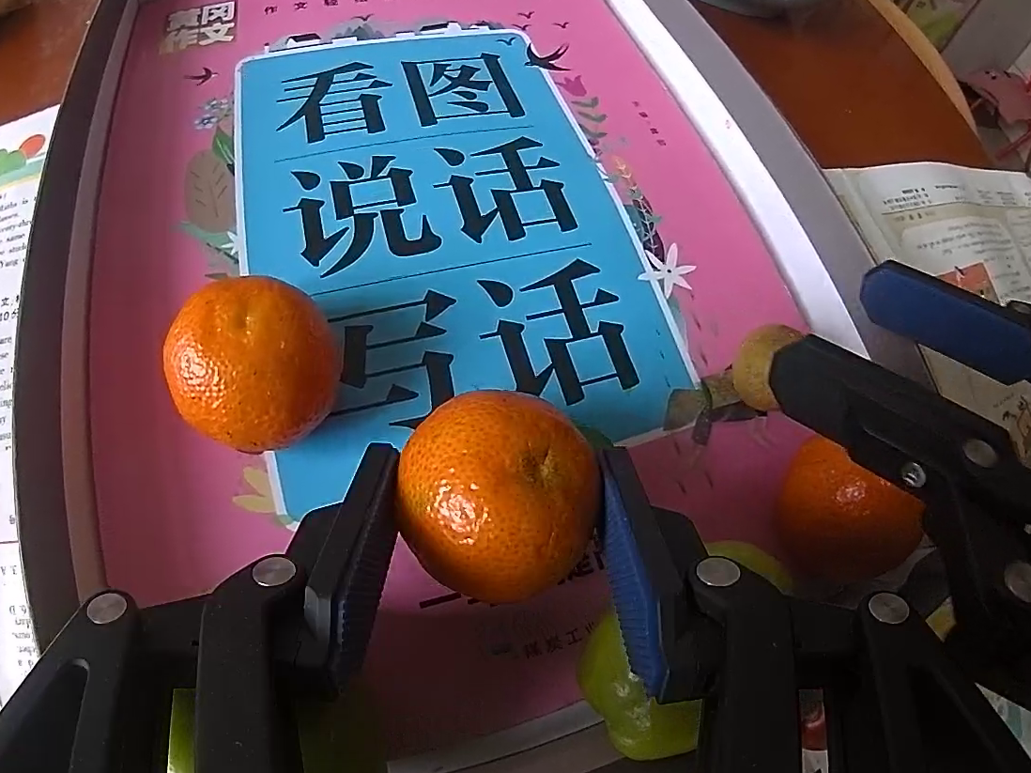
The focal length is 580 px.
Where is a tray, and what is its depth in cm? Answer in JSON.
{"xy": [130, 502], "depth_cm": 11.3}
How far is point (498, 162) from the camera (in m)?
0.179
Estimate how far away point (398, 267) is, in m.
0.156
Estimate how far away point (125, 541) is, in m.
0.108
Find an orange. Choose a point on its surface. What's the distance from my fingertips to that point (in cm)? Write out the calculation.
Where the fingertips would meet: at (502, 462), depth ≈ 13.1 cm
Orange: at (496, 472), depth ≈ 9.9 cm
Forward = object depth − fingertip depth = 9.9 − 13.1 = -3.2 cm
Right of the fingertips ≈ -0.1 cm
Down from the fingertips ≈ -0.7 cm
Straight-line distance = √(forward² + right² + down²) = √((-3.2)² + (-0.1)² + (-0.7)²) = 3.3 cm
